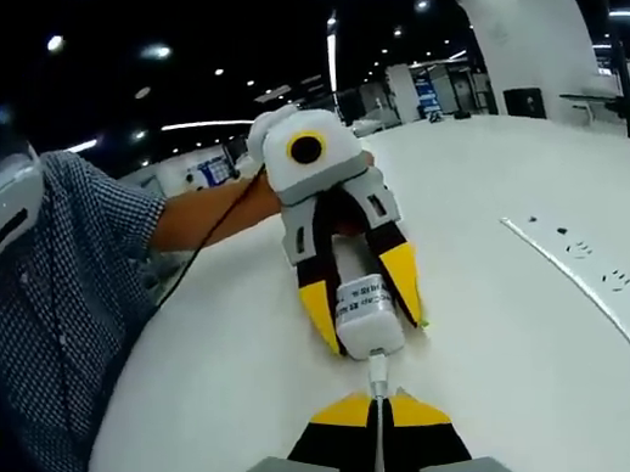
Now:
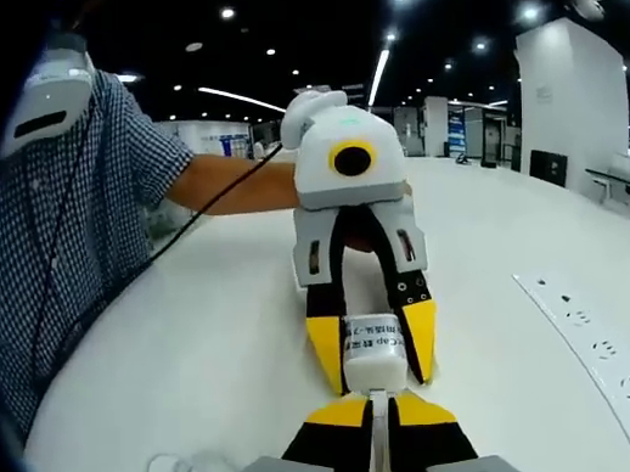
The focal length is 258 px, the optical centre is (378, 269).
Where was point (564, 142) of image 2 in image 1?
[533, 75]
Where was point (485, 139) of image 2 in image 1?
[456, 92]
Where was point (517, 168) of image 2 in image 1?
[495, 112]
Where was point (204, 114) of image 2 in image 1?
[176, 150]
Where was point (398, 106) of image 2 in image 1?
[362, 84]
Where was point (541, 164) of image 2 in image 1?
[517, 102]
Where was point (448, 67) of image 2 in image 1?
[398, 34]
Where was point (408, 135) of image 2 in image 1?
[380, 109]
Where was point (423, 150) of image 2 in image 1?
[399, 119]
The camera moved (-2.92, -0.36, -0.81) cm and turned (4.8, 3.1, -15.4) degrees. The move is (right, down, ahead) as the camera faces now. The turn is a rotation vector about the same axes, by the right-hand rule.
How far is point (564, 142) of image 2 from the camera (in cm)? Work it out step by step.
Same point in image 1: (533, 75)
Lens distortion: too large to triangulate
Depth ≈ 177.8 cm
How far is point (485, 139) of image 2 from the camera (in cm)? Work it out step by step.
Same point in image 1: (456, 92)
Lens distortion: too large to triangulate
Depth ≈ 533.2 cm
